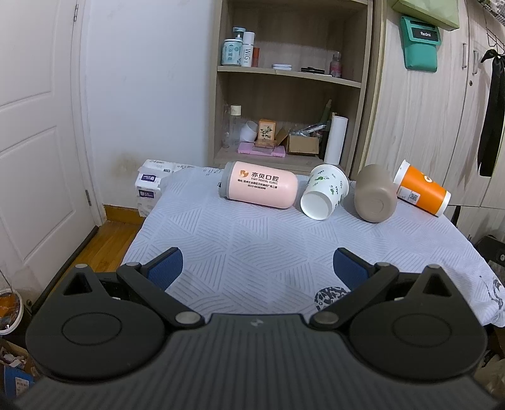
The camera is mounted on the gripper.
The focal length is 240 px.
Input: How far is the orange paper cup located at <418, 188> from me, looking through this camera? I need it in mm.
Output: 407 millimetres
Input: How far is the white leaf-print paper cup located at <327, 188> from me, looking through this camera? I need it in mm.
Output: 344 millimetres
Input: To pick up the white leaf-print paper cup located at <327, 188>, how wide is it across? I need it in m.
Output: 0.060 metres
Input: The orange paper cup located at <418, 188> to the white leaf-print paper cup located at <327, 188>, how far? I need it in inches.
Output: 9.5 inches
